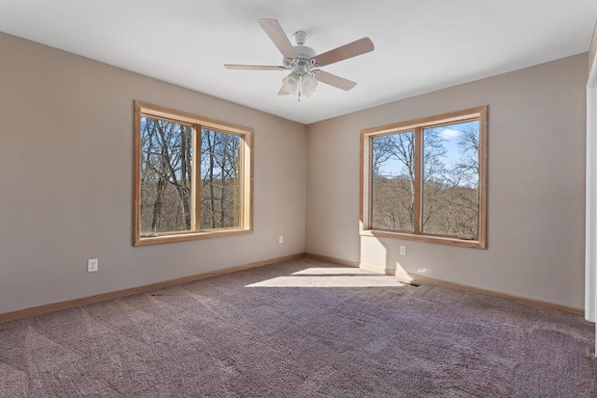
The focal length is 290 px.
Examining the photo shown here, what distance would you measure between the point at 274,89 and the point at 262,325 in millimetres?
2759

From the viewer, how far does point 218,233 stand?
13.4 feet

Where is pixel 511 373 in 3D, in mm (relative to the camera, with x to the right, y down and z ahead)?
(1357, 1110, 1872)

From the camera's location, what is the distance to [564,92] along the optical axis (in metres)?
2.89

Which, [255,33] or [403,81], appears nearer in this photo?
[255,33]

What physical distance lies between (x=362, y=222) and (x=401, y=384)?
2.98 metres

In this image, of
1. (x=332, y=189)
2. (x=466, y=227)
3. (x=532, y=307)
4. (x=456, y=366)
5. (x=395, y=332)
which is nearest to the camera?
(x=456, y=366)

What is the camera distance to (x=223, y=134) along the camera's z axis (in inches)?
171

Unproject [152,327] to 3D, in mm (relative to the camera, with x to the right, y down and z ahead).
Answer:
(-1228, 1078, 2447)

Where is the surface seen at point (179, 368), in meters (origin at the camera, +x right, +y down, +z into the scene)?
(-0.77, 1.09, 1.87)

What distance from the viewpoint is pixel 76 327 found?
2408mm

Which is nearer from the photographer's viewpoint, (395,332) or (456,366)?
(456,366)

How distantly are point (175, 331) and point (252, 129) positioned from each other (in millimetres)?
3053

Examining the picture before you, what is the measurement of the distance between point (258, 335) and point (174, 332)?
68cm

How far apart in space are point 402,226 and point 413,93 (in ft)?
6.03

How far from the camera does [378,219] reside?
4.59m

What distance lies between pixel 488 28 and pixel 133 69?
3439 mm

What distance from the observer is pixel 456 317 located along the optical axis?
2.74 m

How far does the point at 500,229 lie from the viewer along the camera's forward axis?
129 inches

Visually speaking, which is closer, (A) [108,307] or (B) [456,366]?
(B) [456,366]

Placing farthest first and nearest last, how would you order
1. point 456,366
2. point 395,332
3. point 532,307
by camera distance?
point 532,307
point 395,332
point 456,366

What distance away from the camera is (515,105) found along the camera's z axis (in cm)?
318

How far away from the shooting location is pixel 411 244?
13.2 ft
